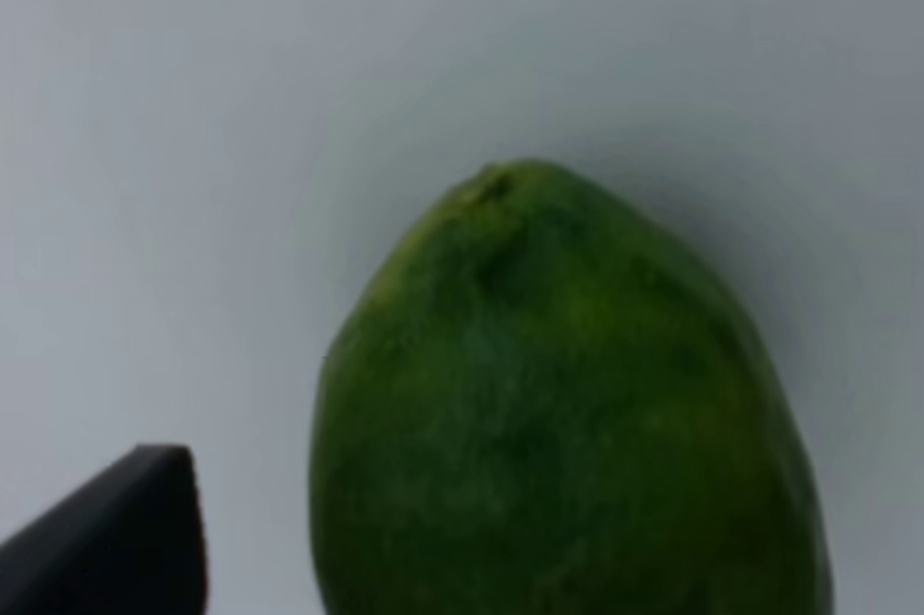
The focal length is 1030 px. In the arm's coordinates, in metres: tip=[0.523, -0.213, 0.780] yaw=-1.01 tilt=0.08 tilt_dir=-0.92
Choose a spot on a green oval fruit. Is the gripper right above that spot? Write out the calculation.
Green oval fruit: at (566, 408)
Spot straight below the gripper: (588, 490)
Offset right in the image ~ -0.004 m
Offset up in the image ~ 0.019 m
Image right, in the arm's axes = (cos(yaw), sin(yaw)) = (cos(-1.01), sin(-1.01)) = (0.532, -0.847)
Image up, in the arm's axes = (-sin(yaw), cos(yaw)) = (0.847, 0.532)
Move = offset right * image right + offset up * image up = -0.004 * (0.532, -0.847) + 0.019 * (0.847, 0.532) = (0.014, 0.013) m
New position = tip + move = (0.523, -0.213) + (0.014, 0.013) = (0.537, -0.200) m
Distance to move = sqrt(0.014**2 + 0.013**2) = 0.019 m
Lined up (within 0.02 m)? 0.019 < 0.02, so yes
